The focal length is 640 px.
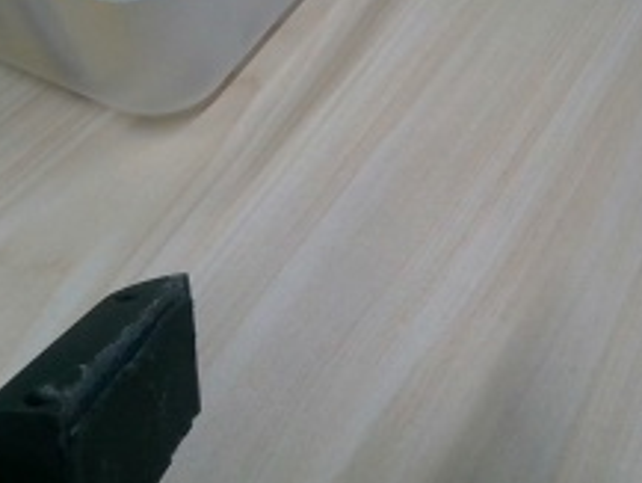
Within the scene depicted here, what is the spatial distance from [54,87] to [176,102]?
48 mm

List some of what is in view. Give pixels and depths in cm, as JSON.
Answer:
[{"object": "bin", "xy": [134, 54], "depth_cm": 16.9}]

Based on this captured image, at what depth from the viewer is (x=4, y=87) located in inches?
8.40

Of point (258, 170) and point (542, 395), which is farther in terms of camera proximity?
point (258, 170)

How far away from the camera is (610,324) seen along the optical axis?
15.6cm

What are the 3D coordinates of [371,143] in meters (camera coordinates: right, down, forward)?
(0.016, -0.029, 0.193)

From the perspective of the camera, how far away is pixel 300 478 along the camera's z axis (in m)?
0.142

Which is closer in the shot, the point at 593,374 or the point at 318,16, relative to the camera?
the point at 593,374

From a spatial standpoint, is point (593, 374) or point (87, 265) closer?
point (593, 374)

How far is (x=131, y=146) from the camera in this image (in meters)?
0.197

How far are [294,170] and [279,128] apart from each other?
0.66 inches

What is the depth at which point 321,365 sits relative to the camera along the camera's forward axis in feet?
0.512

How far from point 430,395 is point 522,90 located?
10.7cm

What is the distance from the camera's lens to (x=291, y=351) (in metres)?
0.159

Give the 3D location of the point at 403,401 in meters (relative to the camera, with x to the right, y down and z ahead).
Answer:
(0.020, 0.038, 0.150)

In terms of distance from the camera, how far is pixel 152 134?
0.200m

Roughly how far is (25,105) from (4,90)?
0.034ft

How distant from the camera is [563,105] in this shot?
19.7cm
